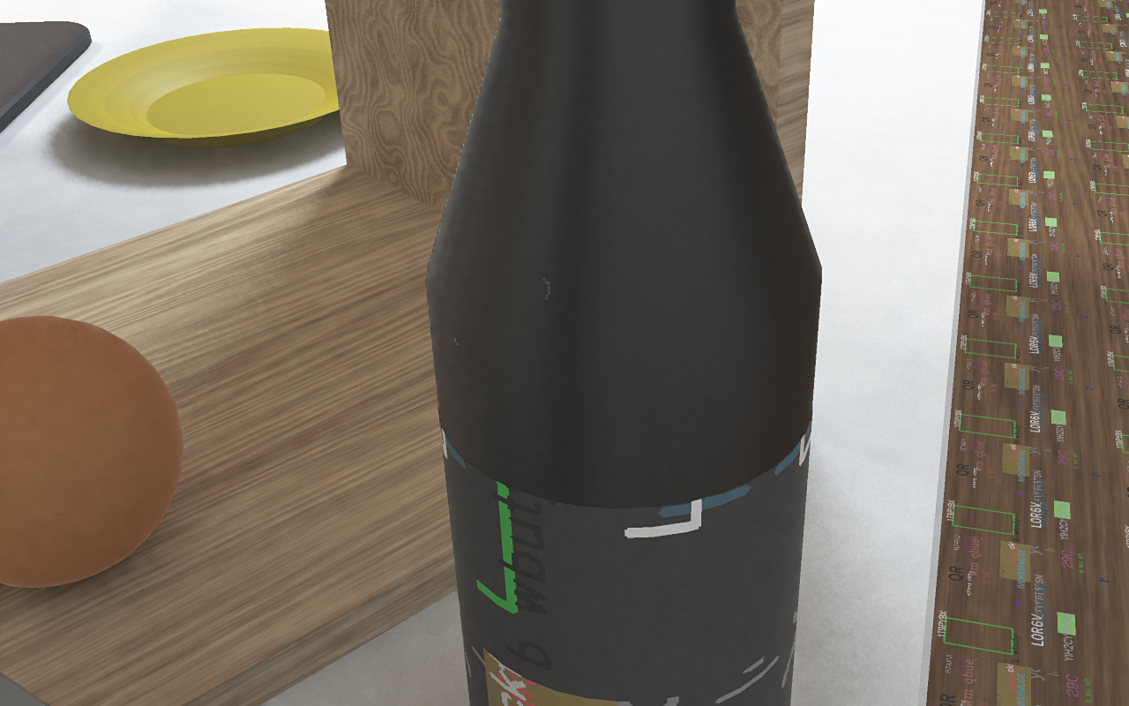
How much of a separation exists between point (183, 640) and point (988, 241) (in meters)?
1.662

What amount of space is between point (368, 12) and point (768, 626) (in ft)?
1.152

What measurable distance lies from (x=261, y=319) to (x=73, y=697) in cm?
17.1

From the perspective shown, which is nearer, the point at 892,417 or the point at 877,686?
the point at 877,686

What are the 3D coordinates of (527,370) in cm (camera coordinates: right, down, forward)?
(-0.5, 0.2, 17.5)

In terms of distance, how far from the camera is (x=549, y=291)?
171mm

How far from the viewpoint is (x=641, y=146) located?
0.165 metres

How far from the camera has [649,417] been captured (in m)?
0.175

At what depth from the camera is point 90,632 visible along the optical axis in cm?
31.3

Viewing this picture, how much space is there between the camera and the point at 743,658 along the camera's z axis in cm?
20.7

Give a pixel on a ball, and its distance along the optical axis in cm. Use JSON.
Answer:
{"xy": [79, 450], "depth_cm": 29.4}

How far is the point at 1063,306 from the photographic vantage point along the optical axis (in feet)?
5.404

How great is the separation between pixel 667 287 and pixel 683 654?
6.3 centimetres

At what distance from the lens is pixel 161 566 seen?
0.333 metres

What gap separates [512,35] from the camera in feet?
0.559

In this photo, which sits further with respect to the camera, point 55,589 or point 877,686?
point 55,589

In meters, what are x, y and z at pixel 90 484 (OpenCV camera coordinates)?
(-0.108, 0.030, 0.296)

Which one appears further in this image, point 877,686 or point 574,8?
point 877,686
